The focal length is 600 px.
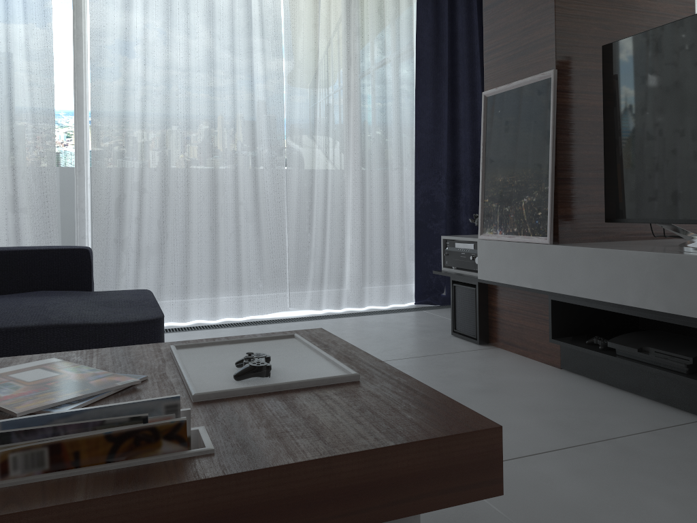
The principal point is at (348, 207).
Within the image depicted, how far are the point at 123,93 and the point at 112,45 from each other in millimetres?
312

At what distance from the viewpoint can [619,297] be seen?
2065 millimetres

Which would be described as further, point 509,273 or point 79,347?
point 509,273

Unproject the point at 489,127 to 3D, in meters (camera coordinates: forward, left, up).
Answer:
(2.82, -0.66, 0.38)

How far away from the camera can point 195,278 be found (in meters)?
3.55

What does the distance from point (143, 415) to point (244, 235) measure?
291 cm

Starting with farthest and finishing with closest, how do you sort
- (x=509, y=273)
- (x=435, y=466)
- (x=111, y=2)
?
1. (x=111, y=2)
2. (x=509, y=273)
3. (x=435, y=466)

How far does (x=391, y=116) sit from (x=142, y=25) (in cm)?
164

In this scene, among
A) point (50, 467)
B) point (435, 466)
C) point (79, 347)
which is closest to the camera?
point (50, 467)

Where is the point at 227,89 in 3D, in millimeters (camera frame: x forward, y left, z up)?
(3634, 730, 715)

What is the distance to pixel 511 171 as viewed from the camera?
2.66 meters

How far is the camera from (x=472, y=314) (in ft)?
9.58

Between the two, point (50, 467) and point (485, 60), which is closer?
point (50, 467)

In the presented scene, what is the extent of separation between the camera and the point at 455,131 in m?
4.19

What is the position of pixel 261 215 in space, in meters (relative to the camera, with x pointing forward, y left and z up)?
(3.67, 0.53, -0.05)

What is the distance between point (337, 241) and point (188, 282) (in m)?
0.96

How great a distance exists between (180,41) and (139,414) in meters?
3.11

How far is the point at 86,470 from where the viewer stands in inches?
28.9

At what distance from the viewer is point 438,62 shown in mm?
4121

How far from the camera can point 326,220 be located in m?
3.83

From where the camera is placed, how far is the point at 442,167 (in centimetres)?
410

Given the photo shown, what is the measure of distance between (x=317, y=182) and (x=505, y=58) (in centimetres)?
154

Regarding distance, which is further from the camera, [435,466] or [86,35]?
[86,35]
